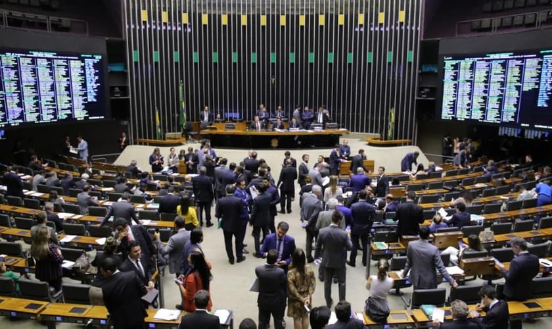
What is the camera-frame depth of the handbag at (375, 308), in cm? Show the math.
Edge pixels: (377, 297), (377, 323)
True size across the line of sight ≈ 27.1 cm
Size in the image = 323 − 297 = 26 px
Focal length ≈ 450 px
Distance = focal length × true size / size in the image = 450 × 27.1 / 26 = 469.0 cm
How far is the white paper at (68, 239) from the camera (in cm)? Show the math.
Edge pixels: (59, 241), (77, 235)
True size across the line of sight ≈ 29.8 cm
Size in the image = √((77 − 59)² + (241 − 235)²) = 19 px
Distance = focal length × true size / size in the image = 450 × 29.8 / 19 = 705.8 cm
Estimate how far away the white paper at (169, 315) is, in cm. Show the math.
Edge pixels: (155, 313), (180, 316)
True size across the line of sight ≈ 27.0 cm
Size in the image = √((180 − 155)² + (316 − 313)²) = 25 px
Distance = focal length × true size / size in the image = 450 × 27.0 / 25 = 486.0 cm
